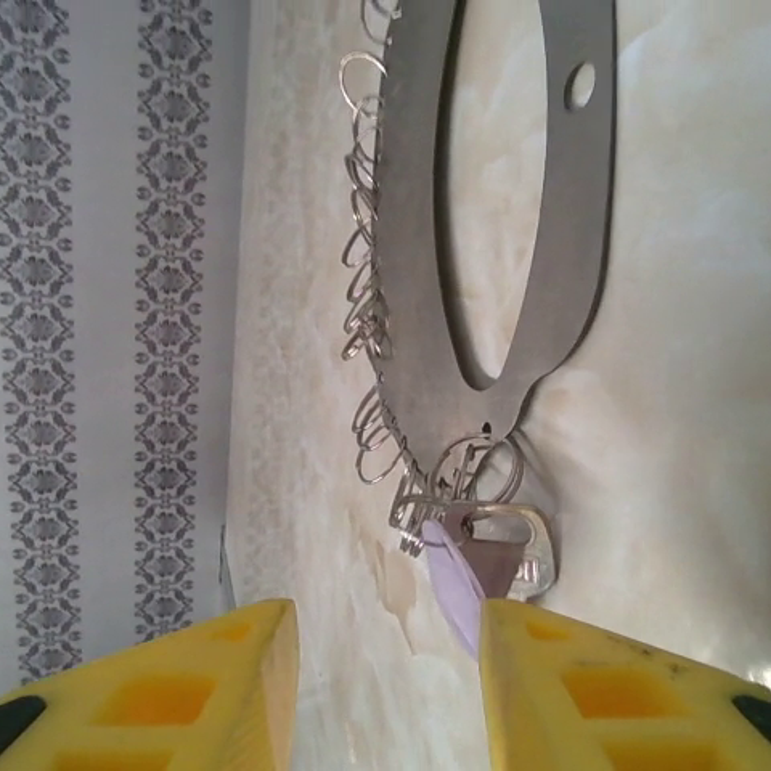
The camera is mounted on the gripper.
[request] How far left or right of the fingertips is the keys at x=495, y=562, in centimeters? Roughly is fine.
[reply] 2 cm to the right
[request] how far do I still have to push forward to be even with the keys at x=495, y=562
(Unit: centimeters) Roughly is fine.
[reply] 3 cm
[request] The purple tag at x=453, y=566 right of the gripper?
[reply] yes
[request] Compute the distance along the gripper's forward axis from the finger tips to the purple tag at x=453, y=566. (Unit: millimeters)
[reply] 35 mm
